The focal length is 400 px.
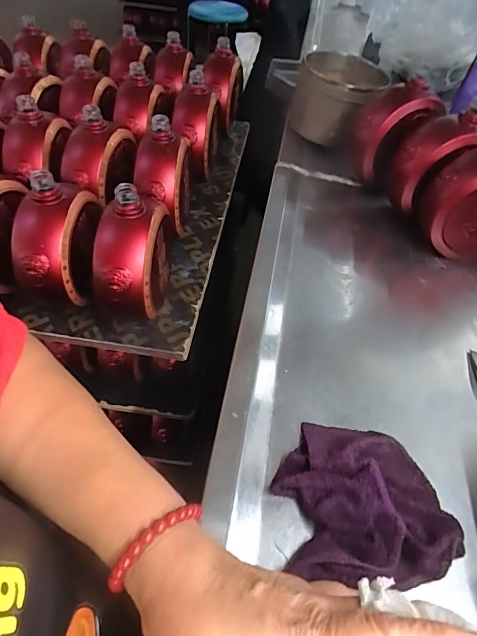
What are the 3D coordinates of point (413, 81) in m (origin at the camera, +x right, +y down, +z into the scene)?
(0.231, -0.312, 0.529)

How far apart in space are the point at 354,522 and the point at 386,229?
38.5 cm

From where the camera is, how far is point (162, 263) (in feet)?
1.489

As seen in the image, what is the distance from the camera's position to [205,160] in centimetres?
62.2

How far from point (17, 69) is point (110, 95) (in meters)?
0.136

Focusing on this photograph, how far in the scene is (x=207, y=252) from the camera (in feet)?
1.890

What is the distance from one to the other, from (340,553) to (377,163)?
0.497 meters

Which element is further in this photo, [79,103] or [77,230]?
[79,103]

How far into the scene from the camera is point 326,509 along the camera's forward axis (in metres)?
0.290

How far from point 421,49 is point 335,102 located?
197 millimetres

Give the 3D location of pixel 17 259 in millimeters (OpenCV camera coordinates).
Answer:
(-221, -58, 403)

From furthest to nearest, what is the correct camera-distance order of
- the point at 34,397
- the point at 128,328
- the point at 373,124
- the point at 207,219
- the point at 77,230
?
the point at 207,219, the point at 373,124, the point at 128,328, the point at 77,230, the point at 34,397

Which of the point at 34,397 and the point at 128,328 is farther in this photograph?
the point at 128,328

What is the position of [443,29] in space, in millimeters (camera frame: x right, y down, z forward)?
(327, -460, 642)

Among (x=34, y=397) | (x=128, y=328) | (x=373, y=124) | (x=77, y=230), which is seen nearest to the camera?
(x=34, y=397)

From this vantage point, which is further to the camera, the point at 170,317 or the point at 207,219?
the point at 207,219

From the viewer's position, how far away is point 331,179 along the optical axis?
641 millimetres

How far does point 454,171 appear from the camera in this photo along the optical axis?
46.9cm

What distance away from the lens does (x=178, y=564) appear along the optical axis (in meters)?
0.197

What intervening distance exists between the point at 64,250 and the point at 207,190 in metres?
0.337

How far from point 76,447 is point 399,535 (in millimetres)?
226

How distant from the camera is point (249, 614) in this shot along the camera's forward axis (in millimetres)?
177

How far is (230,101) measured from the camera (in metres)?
0.724
